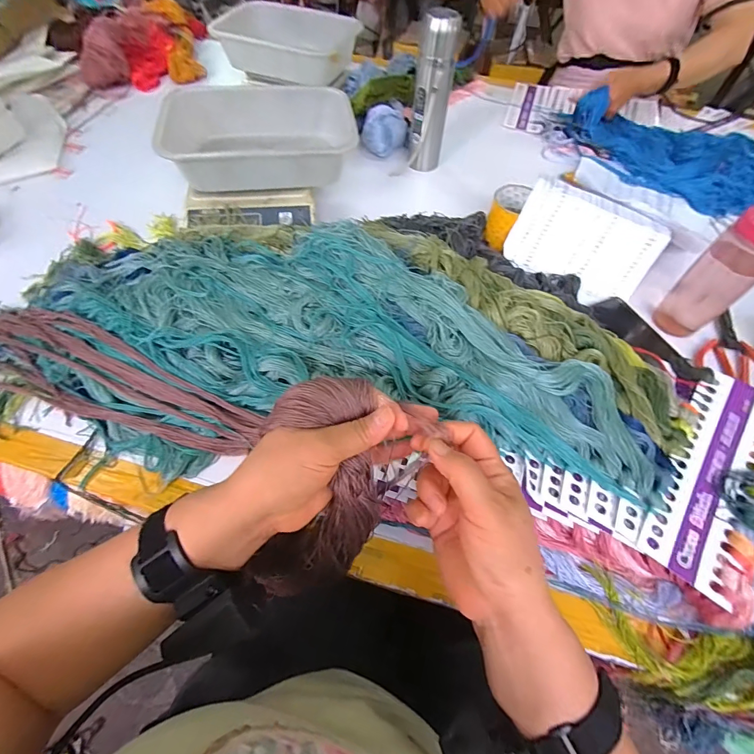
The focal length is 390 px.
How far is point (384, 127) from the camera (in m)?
0.756
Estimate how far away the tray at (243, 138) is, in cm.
59.3
